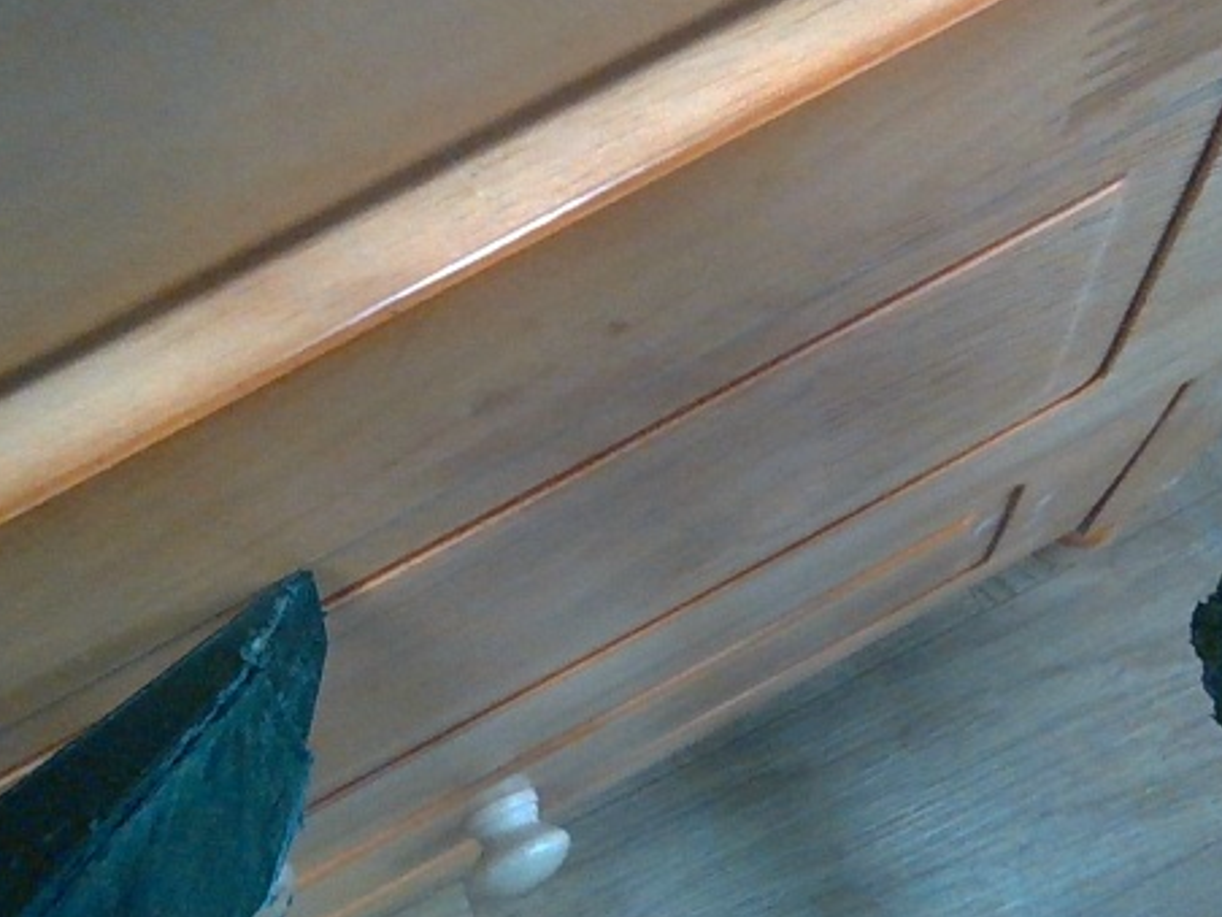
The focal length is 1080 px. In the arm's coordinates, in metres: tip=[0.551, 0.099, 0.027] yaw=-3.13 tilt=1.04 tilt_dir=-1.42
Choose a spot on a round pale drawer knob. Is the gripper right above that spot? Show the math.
Round pale drawer knob: at (525, 848)
Where the gripper would land: (882, 847)
Error right in the picture ≈ -0.078 m
Error up in the picture ≈ -0.012 m
Picture right, in the arm's axes = (cos(yaw), sin(yaw)) = (cos(-3.13), sin(-3.13)) = (-1.000, -0.012)
Picture up, in the arm's axes = (-sin(yaw), cos(yaw)) = (0.012, -1.000)
Move = error right * picture right + error up * picture up = -0.078 * (-1.000, -0.012) + (-0.012) * (0.012, -1.000) = (0.078, 0.013) m
Goal = tip + move = (0.551, 0.099) + (0.078, 0.013) = (0.629, 0.112) m
Distance to move = sqrt(0.078^2 + 0.013^2) = 0.079 m
Lined up (within 0.02 m)? 0.079 >= 0.02, so no
